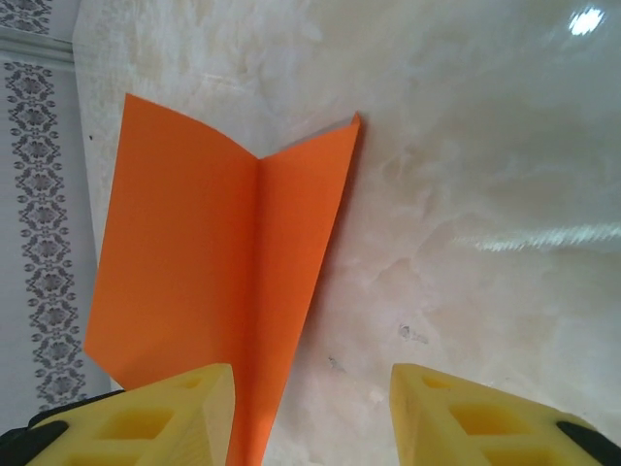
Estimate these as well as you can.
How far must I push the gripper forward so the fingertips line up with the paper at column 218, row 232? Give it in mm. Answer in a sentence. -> Ignoring sideways offset, the paper at column 218, row 232 is ahead of the fingertips along the gripper's axis by 97mm.
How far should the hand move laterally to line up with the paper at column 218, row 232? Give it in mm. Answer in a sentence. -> Measured sideways from the fingers, the position of the paper at column 218, row 232 is 44mm left.
